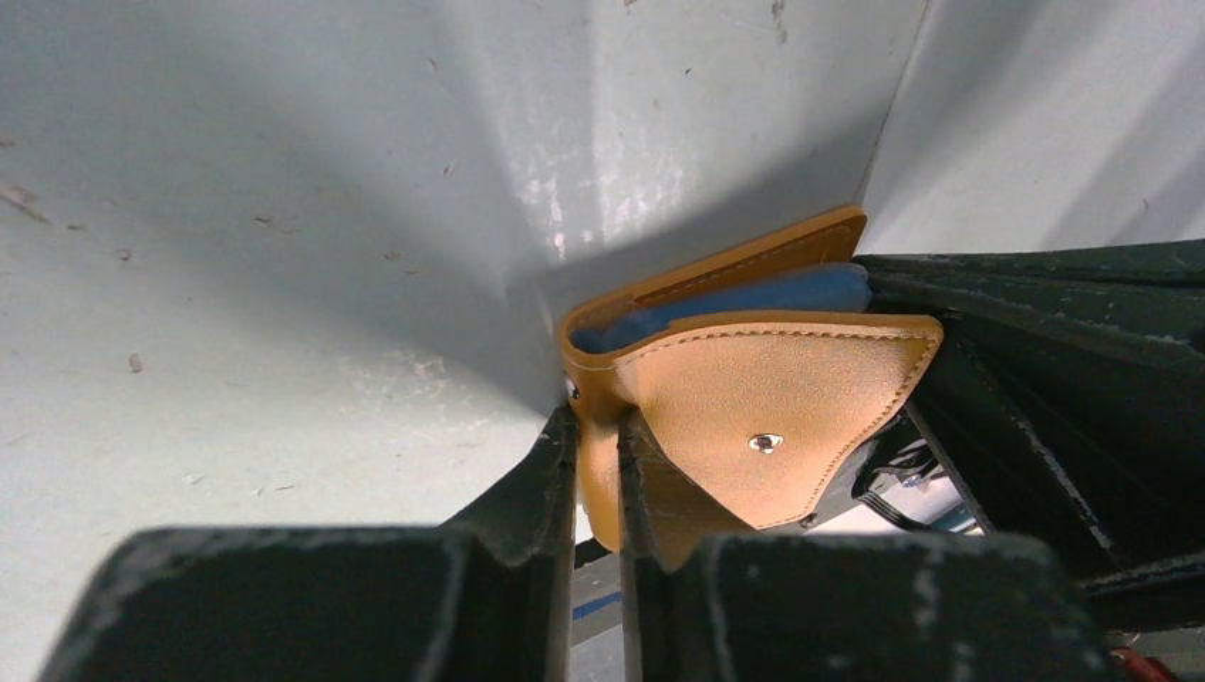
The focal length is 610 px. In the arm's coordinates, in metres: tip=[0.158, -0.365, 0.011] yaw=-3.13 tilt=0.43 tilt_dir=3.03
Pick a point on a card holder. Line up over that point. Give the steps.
Card holder: at (763, 390)
Spot straight below the gripper: (589, 399)
Error right in the picture ~ 0.033 m
Error up in the picture ~ 0.015 m
Picture right, in the arm's axes = (cos(yaw), sin(yaw)) = (cos(-3.13), sin(-3.13)) = (-1.000, -0.012)
Picture up, in the arm's axes = (-sin(yaw), cos(yaw)) = (0.012, -1.000)
Move = error right * picture right + error up * picture up = 0.033 * (-1.000, -0.012) + 0.015 * (0.012, -1.000) = (-0.033, -0.015) m
Goal = tip + move = (0.158, -0.365) + (-0.033, -0.015) = (0.125, -0.380) m
Distance to move = sqrt((-0.033)**2 + (-0.015)**2) = 0.036 m
Lined up before the move (within 0.02 m)? 0.036 >= 0.02, so no
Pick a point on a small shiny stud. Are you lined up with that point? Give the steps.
Small shiny stud: at (763, 441)
Spot straight below the gripper: (589, 399)
Error right in the picture ~ 0.036 m
Error up in the picture ~ -0.007 m
Picture right, in the arm's axes = (cos(yaw), sin(yaw)) = (cos(-3.13), sin(-3.13)) = (-1.000, -0.012)
Picture up, in the arm's axes = (-sin(yaw), cos(yaw)) = (0.012, -1.000)
Move = error right * picture right + error up * picture up = 0.036 * (-1.000, -0.012) + (-0.007) * (0.012, -1.000) = (-0.036, 0.007) m
Goal = tip + move = (0.158, -0.365) + (-0.036, 0.007) = (0.122, -0.358) m
Distance to move = sqrt((-0.036)**2 + 0.007**2) = 0.037 m
Lined up (within 0.02 m)? 0.037 >= 0.02, so no
